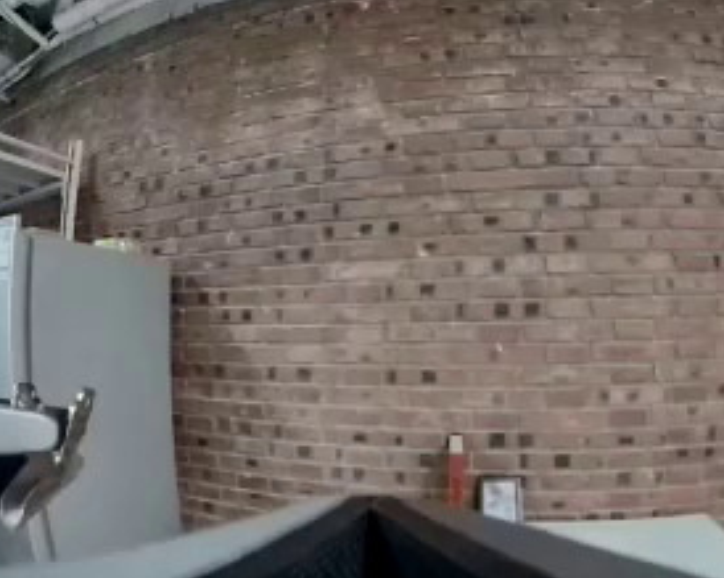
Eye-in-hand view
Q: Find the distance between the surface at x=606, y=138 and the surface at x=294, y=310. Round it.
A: 1.00 meters or so.
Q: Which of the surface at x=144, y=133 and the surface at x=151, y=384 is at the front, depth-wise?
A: Going with the surface at x=151, y=384.
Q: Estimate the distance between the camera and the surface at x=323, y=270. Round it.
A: The camera is 1.13 meters from the surface at x=323, y=270.
